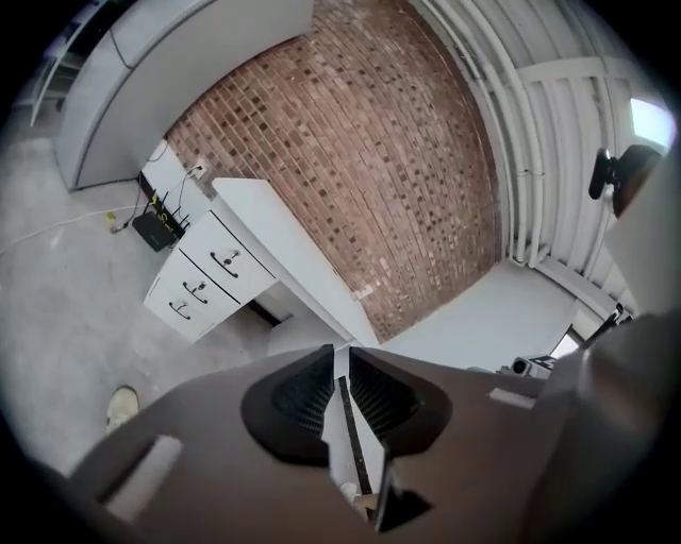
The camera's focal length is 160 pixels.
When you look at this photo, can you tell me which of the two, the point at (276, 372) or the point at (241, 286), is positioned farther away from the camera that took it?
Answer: the point at (241, 286)
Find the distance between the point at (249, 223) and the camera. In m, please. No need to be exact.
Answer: 0.39 m
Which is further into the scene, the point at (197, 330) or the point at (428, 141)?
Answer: the point at (428, 141)
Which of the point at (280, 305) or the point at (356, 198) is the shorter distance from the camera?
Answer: the point at (356, 198)
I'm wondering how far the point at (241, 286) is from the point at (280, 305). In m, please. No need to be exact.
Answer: 0.76 m
